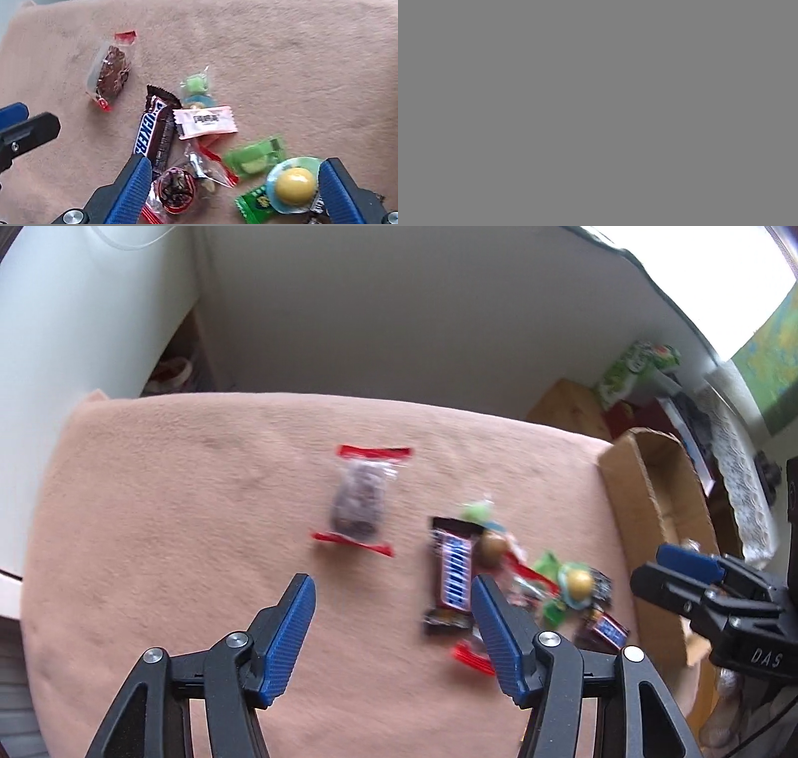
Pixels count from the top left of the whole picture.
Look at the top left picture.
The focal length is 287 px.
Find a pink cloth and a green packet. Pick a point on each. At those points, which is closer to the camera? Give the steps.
Pink cloth: at (301, 52), depth ≈ 22.5 cm
Green packet: at (255, 158), depth ≈ 20.4 cm
Compare the depths: 20.4 < 22.5
Answer: green packet
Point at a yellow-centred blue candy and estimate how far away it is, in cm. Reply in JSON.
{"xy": [294, 186], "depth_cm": 17.6}
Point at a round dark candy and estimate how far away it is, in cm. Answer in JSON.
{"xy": [177, 188], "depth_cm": 19.2}
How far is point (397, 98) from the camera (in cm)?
18.9
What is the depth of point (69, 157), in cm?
25.6
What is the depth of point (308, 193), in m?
0.173
